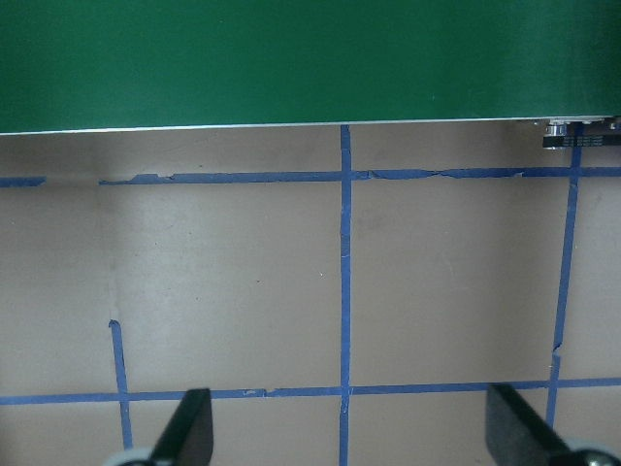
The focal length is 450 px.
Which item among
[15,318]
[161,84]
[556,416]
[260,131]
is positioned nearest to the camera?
[161,84]

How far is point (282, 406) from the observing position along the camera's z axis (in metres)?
0.506

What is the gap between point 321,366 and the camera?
1.635 feet

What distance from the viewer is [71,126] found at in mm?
376

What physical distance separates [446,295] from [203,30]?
0.350 m

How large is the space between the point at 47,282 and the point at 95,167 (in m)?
0.133

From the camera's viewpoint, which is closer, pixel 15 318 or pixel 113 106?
pixel 113 106

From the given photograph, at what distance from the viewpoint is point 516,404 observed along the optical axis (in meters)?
0.128

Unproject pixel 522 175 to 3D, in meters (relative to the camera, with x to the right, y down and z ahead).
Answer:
(0.216, -0.060, 0.465)

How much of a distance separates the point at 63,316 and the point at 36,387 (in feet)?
0.297

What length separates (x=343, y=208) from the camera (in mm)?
466

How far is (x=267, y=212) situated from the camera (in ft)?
1.524

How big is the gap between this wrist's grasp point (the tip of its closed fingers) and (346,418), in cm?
38.3

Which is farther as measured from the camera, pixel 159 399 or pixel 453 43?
pixel 159 399

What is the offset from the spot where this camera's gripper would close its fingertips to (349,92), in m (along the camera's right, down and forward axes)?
(0.019, -0.174, 0.215)

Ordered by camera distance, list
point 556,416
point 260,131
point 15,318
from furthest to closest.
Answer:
point 556,416
point 15,318
point 260,131

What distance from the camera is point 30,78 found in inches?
14.55

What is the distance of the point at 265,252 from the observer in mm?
472

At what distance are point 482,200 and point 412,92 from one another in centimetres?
15.5

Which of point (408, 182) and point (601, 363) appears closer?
point (408, 182)

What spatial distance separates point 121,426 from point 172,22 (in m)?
0.424

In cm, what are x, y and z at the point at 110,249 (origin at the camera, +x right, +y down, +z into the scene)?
(-21.0, 1.8, 46.7)

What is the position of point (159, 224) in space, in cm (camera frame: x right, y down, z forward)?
(-15.7, -0.9, 46.4)

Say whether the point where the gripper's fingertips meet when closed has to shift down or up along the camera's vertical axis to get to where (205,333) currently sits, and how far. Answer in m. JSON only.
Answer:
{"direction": "down", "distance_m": 0.051}

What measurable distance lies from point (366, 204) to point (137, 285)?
25.5 centimetres

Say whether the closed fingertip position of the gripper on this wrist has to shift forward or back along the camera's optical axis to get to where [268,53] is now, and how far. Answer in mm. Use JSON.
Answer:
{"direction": "forward", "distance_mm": 209}

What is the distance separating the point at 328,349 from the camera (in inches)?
19.48
